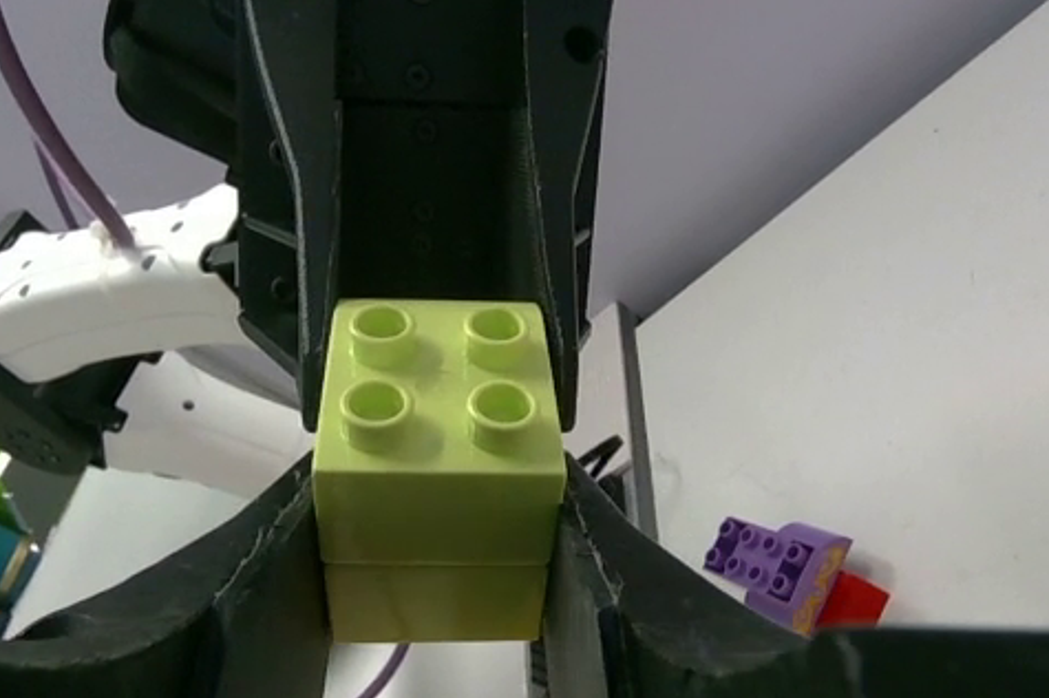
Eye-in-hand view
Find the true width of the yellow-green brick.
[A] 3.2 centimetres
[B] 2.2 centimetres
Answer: A
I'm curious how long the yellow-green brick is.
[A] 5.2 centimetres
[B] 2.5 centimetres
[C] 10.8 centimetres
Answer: A
